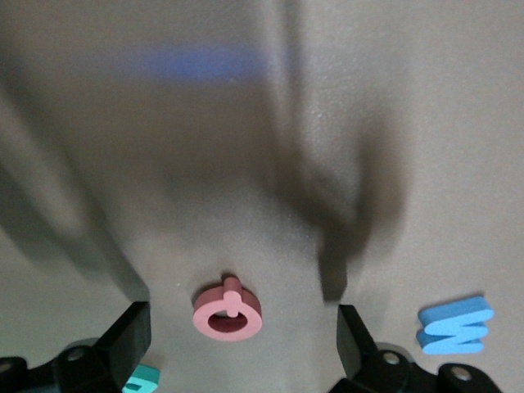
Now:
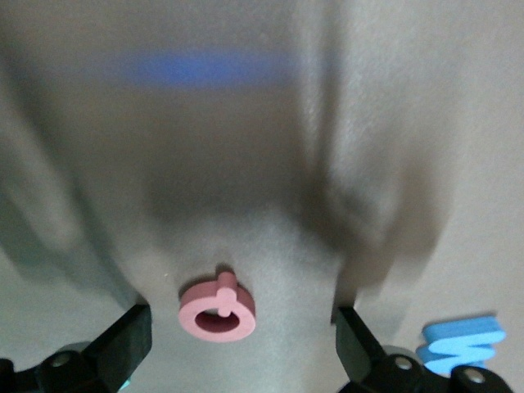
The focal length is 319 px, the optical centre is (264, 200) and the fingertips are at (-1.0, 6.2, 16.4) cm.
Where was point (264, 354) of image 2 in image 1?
[273, 349]
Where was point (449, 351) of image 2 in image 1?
[445, 332]
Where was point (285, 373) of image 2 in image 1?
[295, 366]
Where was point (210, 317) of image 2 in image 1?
[221, 319]
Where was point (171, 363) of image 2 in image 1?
[191, 363]
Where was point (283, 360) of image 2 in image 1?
[292, 354]
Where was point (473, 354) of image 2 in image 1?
[467, 333]
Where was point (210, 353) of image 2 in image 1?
[225, 352]
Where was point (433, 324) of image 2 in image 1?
[427, 308]
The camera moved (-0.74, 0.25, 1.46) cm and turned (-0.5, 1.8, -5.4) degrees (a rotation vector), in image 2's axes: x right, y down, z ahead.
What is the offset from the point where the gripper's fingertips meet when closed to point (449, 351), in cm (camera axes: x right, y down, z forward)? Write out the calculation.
Same point in image 1: (445, 332)
Lens distortion: small
With the camera's turn undone = (445, 332) rotated by (0.5, -1.8, 5.4) degrees = (419, 342)
Shift in x = 419 − 449 = -30 px
Pixels from centre = 419 − 264 = 155 px
Depth = (focal length × move right − pixels from centre × move ahead) ÷ shift = (319 × (-0.74) − 155 × 1.46) ÷ (-30) = (-236.06 − 226.3) ÷ (-30) = -462.36 ÷ (-30) = 15.4 cm
Right of the camera = (x − centre x) × depth ÷ focal length = (449 − 264) × 15.4 ÷ 319 = 8.9 cm
Down from the camera = (y − centre y) × depth ÷ focal length = (351 − 200) × 15.4 ÷ 319 = 7.3 cm
Offset = (right, down, depth) − fingertips = (8.9, 7.3, 15.4) − (-1.0, 6.2, 16.4) = (9.9, 1.1, -1.0) cm
Would closing now pinch that exact spot? no
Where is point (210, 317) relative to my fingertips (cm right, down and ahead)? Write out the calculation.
Same point in image 1: (221, 319)
Lens distortion: small
With the camera's turn undone = (221, 319) rotated by (0.5, -1.8, 5.4) degrees = (200, 311)
Shift in x = 200 − 210 = -10 px
Pixels from centre = 200 − 264 = -64 px
Depth = (focal length × move right − pixels from centre × move ahead) ÷ shift = (319 × (-0.74) − (-64) × 1.46) ÷ (-10) = (-236.06 − (-93.44)) ÷ (-10) = -142.62 ÷ (-10) = 14.3 cm
Right of the camera = (x − centre x) × depth ÷ focal length = (210 − 264) × 14.3 ÷ 319 = -2.4 cm
Down from the camera = (y − centre y) × depth ÷ focal length = (317 − 200) × 14.3 ÷ 319 = 5.2 cm
Offset = (right, down, depth) − fingertips = (-2.4, 5.2, 14.3) − (-1.0, 6.2, 16.4) = (-1.4, -1.0, -2.1) cm
Would closing now pinch that exact spot? maybe
